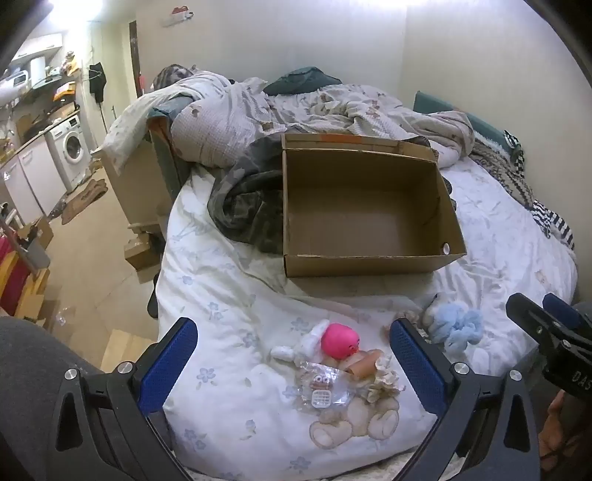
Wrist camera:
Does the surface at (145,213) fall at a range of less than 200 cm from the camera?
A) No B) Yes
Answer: B
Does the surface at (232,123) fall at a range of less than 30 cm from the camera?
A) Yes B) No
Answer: B
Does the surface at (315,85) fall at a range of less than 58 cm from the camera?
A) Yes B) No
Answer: B
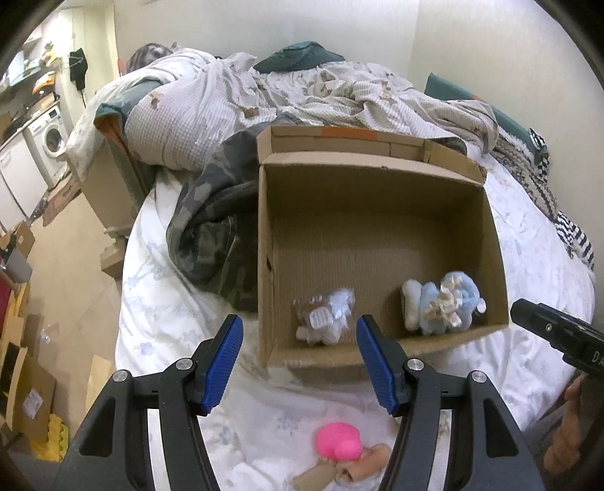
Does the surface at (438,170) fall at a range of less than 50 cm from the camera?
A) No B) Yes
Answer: B
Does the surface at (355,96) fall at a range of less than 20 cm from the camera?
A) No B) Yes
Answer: A
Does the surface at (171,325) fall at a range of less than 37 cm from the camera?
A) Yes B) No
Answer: A
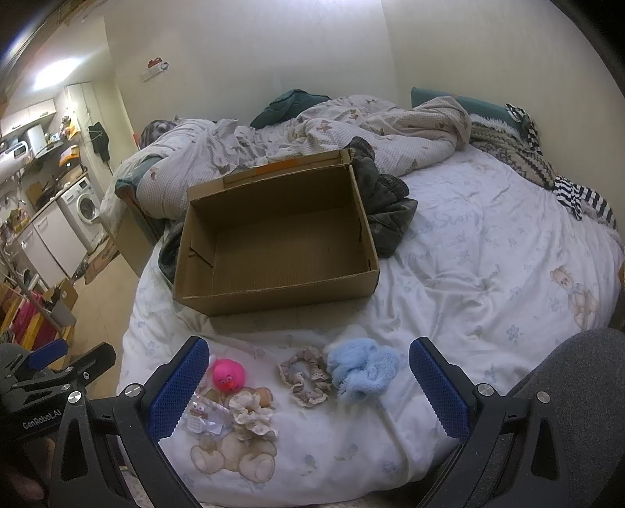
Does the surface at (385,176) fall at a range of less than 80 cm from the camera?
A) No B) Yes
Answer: B
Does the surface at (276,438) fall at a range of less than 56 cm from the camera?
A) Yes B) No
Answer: A
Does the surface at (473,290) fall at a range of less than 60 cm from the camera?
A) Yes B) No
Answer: A
